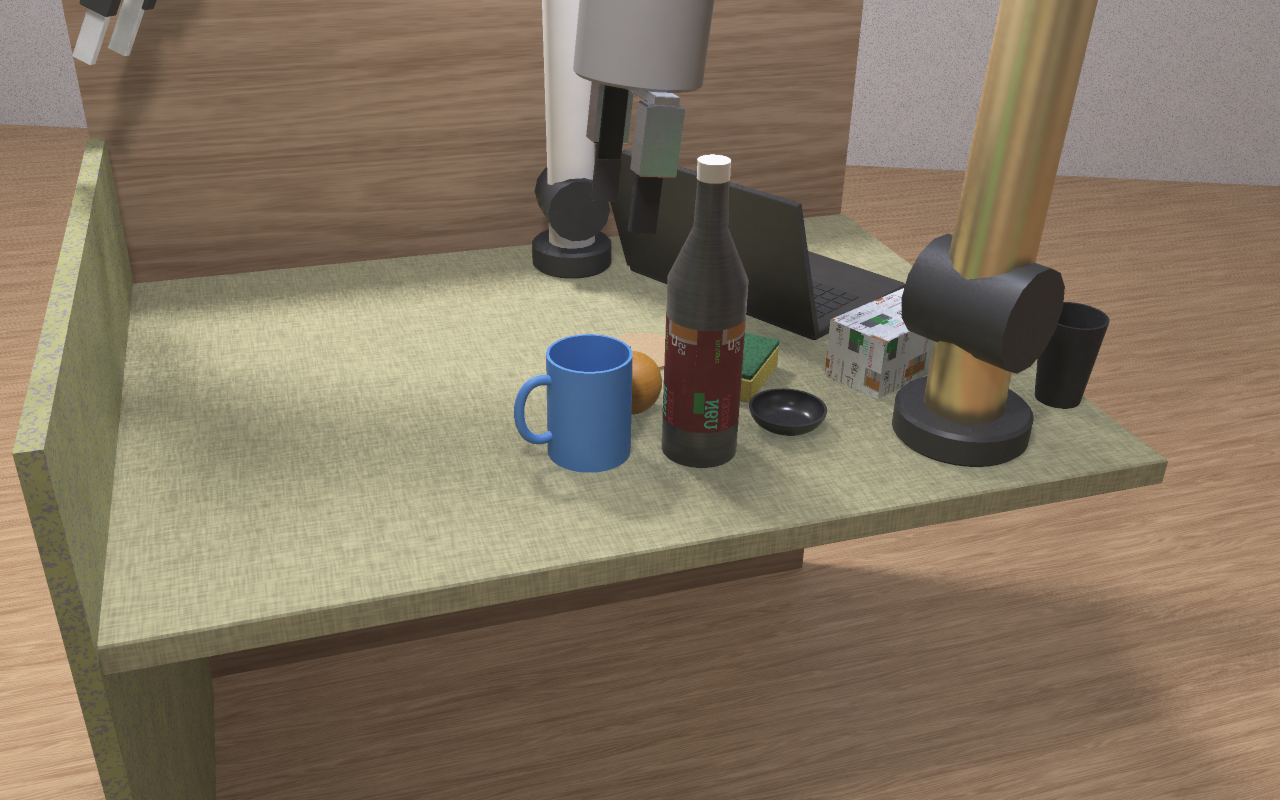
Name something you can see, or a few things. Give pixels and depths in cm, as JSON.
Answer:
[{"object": "bowl", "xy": [787, 411], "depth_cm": 128.6}, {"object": "mug", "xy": [584, 403], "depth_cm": 114.3}]

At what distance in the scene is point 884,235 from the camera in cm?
365.8

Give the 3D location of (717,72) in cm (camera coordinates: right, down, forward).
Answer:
(10.9, -45.9, 169.5)

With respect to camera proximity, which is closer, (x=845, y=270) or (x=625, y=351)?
(x=625, y=351)

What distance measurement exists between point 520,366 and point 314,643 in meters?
0.810

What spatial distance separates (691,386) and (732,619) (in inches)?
39.35

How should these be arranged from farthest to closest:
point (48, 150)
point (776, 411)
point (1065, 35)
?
point (48, 150), point (776, 411), point (1065, 35)

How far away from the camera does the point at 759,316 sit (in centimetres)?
149.0

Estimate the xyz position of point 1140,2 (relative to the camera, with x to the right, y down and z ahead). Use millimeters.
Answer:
(1614, -1282, 3901)

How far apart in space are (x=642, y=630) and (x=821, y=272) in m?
0.745

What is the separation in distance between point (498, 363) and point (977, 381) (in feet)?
1.734

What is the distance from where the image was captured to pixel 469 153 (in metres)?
1.639

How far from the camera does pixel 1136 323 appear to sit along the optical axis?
314.7 cm

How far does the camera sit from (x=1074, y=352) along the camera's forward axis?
1.273 m

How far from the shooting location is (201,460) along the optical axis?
1.185 m

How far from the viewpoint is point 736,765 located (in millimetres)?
1775

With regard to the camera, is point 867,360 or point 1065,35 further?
point 867,360

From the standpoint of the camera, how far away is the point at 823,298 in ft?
5.008
